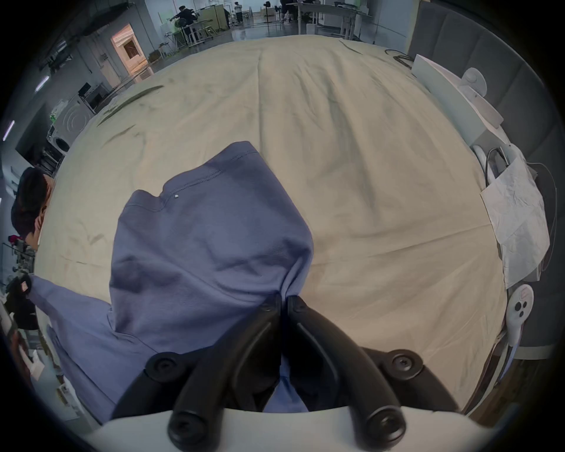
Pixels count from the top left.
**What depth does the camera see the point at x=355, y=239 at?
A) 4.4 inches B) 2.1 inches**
A) 4.4 inches

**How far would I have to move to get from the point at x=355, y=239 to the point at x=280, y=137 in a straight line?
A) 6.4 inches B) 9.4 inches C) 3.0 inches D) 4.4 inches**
D) 4.4 inches

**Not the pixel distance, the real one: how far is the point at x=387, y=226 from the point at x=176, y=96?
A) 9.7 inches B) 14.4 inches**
B) 14.4 inches

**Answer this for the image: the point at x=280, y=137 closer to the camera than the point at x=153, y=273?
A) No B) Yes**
A) No

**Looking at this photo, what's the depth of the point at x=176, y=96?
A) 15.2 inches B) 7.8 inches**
B) 7.8 inches

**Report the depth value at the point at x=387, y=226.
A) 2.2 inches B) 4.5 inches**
B) 4.5 inches

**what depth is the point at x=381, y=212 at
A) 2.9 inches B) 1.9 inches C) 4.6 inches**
C) 4.6 inches

